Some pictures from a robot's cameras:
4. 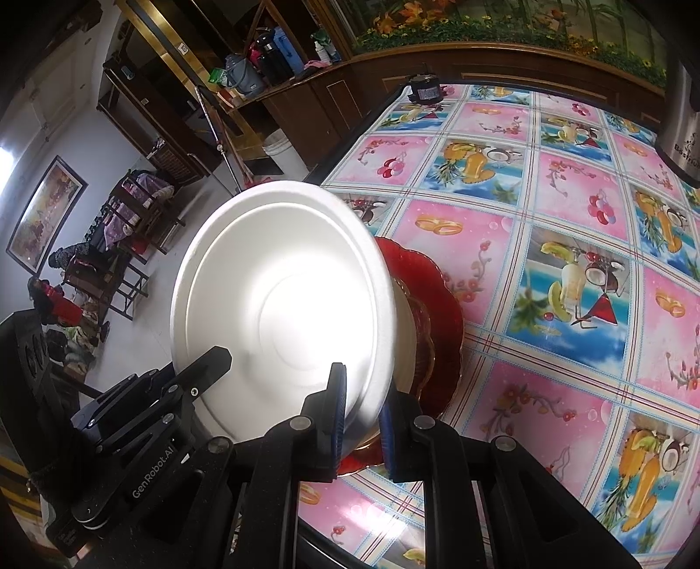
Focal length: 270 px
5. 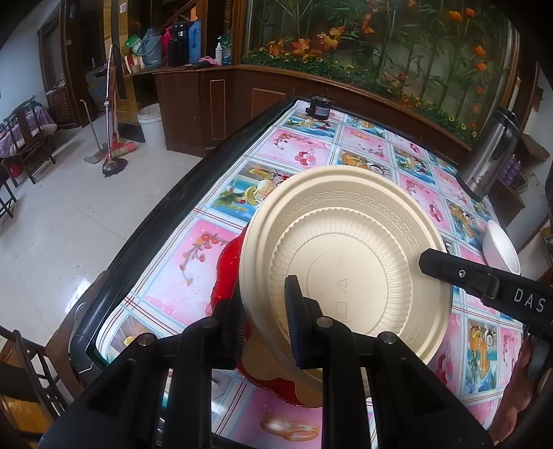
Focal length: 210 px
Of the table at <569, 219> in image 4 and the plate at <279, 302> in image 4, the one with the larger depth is the table.
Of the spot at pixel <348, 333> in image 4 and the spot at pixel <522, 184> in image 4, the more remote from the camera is the spot at pixel <522, 184> in image 4.
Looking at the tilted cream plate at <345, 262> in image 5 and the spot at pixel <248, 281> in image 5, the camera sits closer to the spot at pixel <248, 281> in image 5.
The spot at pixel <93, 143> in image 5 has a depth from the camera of 176.7 cm.
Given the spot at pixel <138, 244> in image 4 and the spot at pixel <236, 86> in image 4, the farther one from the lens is the spot at pixel <138, 244> in image 4.
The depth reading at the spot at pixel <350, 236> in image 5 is 16.0 cm.
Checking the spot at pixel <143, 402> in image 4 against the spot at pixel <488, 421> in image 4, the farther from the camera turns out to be the spot at pixel <488, 421> in image 4.
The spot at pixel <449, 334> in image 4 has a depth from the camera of 18.5 cm.
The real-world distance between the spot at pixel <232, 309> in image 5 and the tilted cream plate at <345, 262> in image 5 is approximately 10.1 cm.
